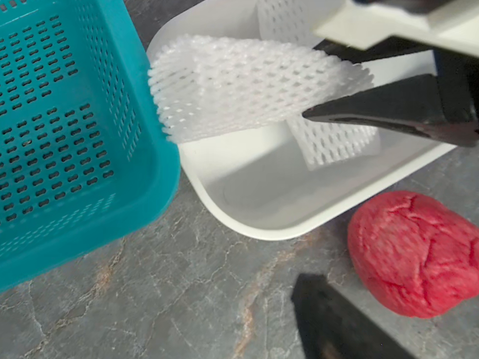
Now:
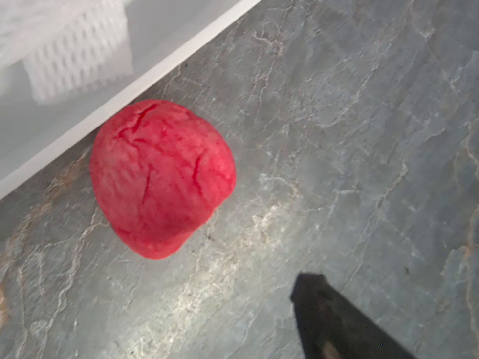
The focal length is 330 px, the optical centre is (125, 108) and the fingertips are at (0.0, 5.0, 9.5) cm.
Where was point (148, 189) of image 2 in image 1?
[431, 255]
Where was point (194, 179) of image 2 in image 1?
[471, 257]
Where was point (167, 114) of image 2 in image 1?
[434, 204]
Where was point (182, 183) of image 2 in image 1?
[462, 257]
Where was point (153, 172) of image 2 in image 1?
[435, 244]
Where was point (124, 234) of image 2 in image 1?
[393, 288]
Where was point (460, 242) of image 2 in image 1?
out of view
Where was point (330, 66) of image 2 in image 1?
out of view
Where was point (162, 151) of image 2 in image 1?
[440, 230]
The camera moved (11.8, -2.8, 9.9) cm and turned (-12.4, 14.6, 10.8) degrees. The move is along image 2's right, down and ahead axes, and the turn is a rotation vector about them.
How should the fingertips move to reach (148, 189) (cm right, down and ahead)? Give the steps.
Same point in image 1: (431, 255)
Lens distortion: small
Without the rotation = (431, 255) rotated by (12.4, -14.6, -10.8) degrees = (304, 120)
Shift in x = 304 - 148 = 156 px
Pixels from centre = 304 - 125 = 179 px
Depth = (focal length * move right - pixels from centre * move ahead) / shift = (330 * 11.8 - 179 * 9.9) / 156 = (3894 - 1772.1) / 156 = 2121.9 / 156 = 13.6 cm
Right of the camera ≈ 1.0 cm
Down from the camera ≈ 3.1 cm
From the fingertips = (right, down, depth) - fingertips = (1.0, 3.1, 13.6) - (0.0, 5.0, 9.5) = (1.0, -1.9, 4.1) cm
Would the fingertips close on that exact spot? no
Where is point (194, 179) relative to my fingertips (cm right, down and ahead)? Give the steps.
Same point in image 1: (471, 257)
Lens distortion: small
Without the rotation = (471, 257) rotated by (12.4, -14.6, -10.8) degrees = (329, 114)
Shift in x = 329 - 194 = 135 px
Pixels from centre = 329 - 125 = 204 px
Depth = (focal length * move right - pixels from centre * move ahead) / shift = (330 * 11.8 - 204 * 9.9) / 135 = (3894 - 2019.6) / 135 = 1874.4 / 135 = 13.9 cm
Right of the camera ≈ 2.9 cm
Down from the camera ≈ 2.8 cm
From the fingertips = (right, down, depth) - fingertips = (2.9, 2.8, 13.9) - (0.0, 5.0, 9.5) = (2.9, -2.2, 4.4) cm
Would the fingertips close on that exact spot? no
